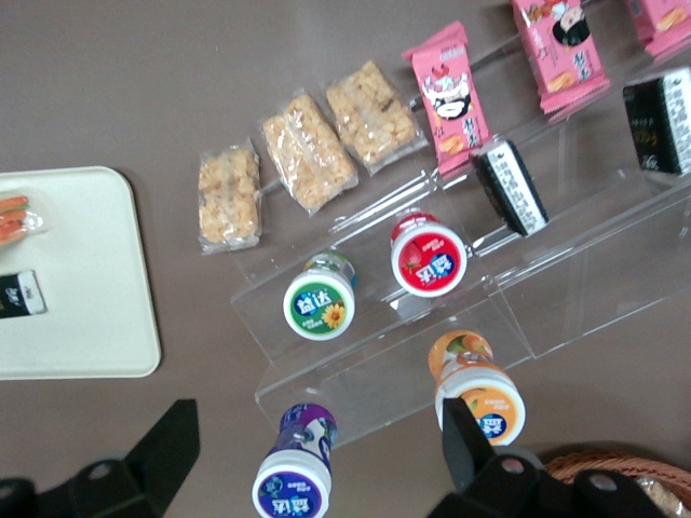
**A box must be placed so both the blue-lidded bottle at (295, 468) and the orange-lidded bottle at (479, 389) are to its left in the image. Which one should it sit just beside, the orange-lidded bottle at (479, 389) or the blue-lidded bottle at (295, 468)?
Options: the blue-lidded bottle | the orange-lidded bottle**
the orange-lidded bottle

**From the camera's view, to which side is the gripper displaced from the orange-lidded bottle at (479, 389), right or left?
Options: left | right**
left

